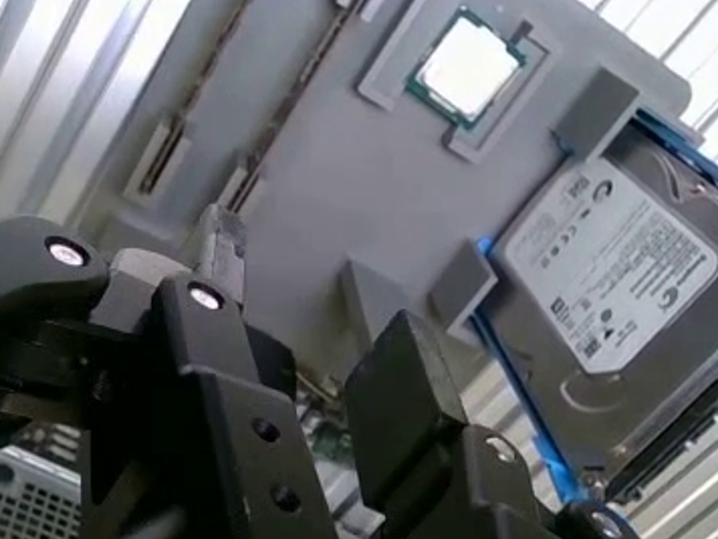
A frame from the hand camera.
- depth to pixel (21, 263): 9.4 cm.
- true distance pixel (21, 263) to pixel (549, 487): 42.5 cm.
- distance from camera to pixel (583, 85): 35.4 cm.
